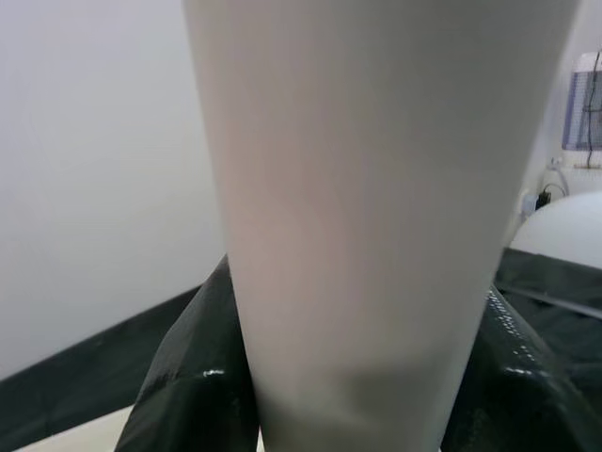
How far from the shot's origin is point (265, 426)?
0.07 metres

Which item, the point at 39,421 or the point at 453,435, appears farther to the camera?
the point at 39,421

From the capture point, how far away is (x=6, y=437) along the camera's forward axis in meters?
0.35

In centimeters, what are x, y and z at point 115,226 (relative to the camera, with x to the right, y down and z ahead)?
(-21.9, 0.9, 43.8)

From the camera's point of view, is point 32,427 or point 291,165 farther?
point 32,427

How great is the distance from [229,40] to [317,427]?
5.6 centimetres

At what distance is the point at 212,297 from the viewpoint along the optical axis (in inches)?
2.67

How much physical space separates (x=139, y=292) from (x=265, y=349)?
463 mm

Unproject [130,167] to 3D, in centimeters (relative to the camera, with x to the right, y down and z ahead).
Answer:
(-20.3, -5.9, 44.1)

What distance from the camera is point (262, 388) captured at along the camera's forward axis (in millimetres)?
60

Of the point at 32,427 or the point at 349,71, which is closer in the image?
the point at 349,71

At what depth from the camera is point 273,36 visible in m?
0.04

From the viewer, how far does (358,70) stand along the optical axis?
4.3 centimetres

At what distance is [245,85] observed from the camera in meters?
0.05

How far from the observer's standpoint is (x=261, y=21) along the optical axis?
4.3cm

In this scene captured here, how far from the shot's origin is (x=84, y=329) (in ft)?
1.42

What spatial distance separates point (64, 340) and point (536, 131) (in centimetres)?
49.8

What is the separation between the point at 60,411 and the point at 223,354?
0.42 metres

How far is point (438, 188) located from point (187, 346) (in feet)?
0.14

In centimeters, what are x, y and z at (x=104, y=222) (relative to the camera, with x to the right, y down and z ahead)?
(-22.7, 0.5, 43.0)

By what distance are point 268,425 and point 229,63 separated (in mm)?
56
